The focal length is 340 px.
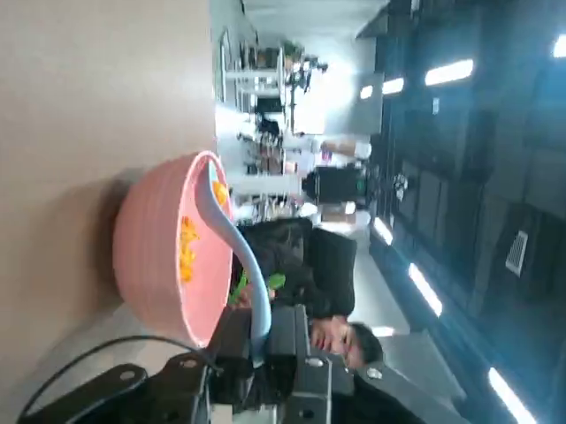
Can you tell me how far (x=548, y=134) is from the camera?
11.027 ft

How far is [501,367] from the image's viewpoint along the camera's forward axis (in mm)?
4101

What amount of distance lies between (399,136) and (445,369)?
464.1 centimetres

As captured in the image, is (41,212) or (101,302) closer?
(41,212)

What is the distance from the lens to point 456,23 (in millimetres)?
5121

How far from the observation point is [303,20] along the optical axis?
22.570 feet

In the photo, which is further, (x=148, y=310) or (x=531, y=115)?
(x=531, y=115)

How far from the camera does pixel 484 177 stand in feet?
14.823

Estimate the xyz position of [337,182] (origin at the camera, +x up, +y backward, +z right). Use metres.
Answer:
(0.200, -2.058, 0.310)

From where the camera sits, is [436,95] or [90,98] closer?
[90,98]

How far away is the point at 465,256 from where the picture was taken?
497.3 cm

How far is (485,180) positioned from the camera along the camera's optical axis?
14.750 ft

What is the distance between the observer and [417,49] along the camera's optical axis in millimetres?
6432

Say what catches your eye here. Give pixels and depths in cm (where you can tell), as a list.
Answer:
- spoon [232,240]
- pink bowl [156,262]: 18.2 cm

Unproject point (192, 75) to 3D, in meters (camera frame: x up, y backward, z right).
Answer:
(0.164, -0.397, -0.109)

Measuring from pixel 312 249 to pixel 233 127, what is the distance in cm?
426.4

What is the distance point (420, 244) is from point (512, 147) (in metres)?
2.921

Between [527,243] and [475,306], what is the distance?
139.1 centimetres
